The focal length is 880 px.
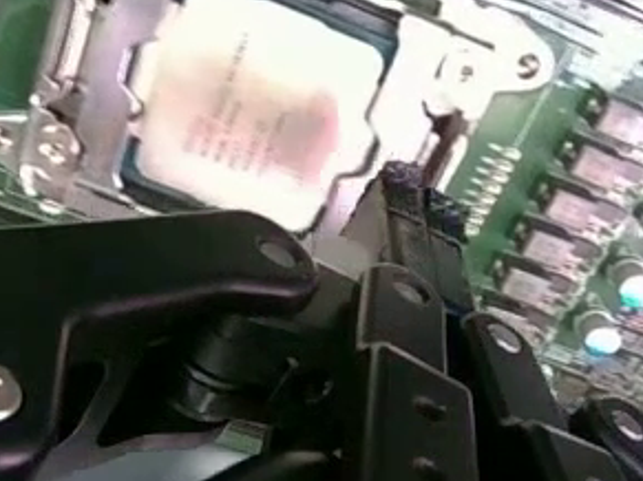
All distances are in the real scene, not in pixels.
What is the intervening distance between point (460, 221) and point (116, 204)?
0.075m

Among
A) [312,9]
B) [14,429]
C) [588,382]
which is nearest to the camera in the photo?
[14,429]

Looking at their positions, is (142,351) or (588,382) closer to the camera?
(142,351)

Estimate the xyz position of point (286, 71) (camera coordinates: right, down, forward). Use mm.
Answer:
(-7, -32, 169)

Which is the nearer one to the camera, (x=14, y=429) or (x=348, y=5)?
(x=14, y=429)

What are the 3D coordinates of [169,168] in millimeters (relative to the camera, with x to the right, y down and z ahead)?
(-31, -14, 179)

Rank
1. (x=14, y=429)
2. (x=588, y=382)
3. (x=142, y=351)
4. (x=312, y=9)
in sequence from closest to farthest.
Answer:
(x=14, y=429) < (x=142, y=351) < (x=312, y=9) < (x=588, y=382)

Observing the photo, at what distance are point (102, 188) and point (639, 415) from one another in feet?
0.377

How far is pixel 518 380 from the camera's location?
113 mm

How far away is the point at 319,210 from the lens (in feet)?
0.602

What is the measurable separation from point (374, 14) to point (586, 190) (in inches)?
2.27

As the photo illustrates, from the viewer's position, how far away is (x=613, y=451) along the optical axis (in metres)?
0.110

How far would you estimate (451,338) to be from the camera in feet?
0.403

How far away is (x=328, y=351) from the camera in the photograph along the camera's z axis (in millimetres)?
111

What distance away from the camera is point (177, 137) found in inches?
6.94

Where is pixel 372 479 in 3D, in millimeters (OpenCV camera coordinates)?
(4, 21, 76)

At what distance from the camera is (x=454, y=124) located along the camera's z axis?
178 mm

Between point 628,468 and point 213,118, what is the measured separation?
10.4 cm

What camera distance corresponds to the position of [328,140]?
176mm

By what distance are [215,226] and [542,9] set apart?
0.091 metres

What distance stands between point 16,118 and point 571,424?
127mm

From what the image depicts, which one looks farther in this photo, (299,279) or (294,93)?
(294,93)

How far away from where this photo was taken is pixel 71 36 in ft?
0.555
